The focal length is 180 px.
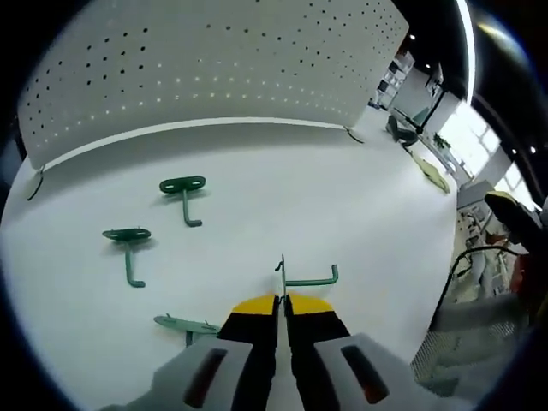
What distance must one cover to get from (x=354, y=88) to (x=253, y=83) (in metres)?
0.234

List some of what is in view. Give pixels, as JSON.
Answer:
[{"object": "green hook", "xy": [308, 282]}]

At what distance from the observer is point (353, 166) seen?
29.8 cm

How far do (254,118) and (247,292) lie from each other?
26.9 cm

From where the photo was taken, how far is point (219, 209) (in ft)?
0.531

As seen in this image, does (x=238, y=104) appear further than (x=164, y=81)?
Yes

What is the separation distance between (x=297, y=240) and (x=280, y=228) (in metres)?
0.020

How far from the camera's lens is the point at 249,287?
12.8cm

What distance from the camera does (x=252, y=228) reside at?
161 millimetres

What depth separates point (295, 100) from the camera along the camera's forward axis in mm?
285

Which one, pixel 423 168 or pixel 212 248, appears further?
pixel 423 168

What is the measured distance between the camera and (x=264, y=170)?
21.3 cm

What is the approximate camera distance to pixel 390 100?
322.5cm

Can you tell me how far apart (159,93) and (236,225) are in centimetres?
20.3

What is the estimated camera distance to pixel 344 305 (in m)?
0.140

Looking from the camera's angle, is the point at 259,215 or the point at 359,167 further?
the point at 359,167

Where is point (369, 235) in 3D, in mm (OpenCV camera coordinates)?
(113, 31, 204)

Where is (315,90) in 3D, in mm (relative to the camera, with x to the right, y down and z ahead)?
(69, -222, 280)
